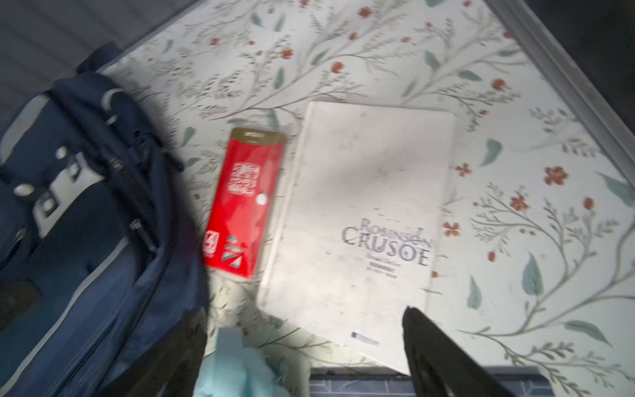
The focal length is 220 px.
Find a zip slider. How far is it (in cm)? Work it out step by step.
Pixel: (135, 225)
Edge pixels: (132, 221), (156, 249)
Size in the image = sqrt((156 - 132)^2 + (249 - 221)^2) = 37 px
Actual size: about 4.1 cm
Depth = focal length * actual size / size in the image = 220 * 4.1 / 37 = 24.4 cm
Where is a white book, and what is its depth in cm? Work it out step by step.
Pixel: (358, 229)
Edge pixels: (333, 341), (384, 107)
Size in the image = sqrt((384 - 333)^2 + (341 - 107)^2) = 239 px
Actual size: about 22.2 cm
Depth = focal length * actual size / size in the image = 220 * 22.2 / 239 = 20.4 cm
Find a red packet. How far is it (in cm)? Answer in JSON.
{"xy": [234, 235], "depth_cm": 25.8}
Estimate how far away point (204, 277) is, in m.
0.26
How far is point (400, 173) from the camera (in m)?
0.22
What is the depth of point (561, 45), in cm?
21.6
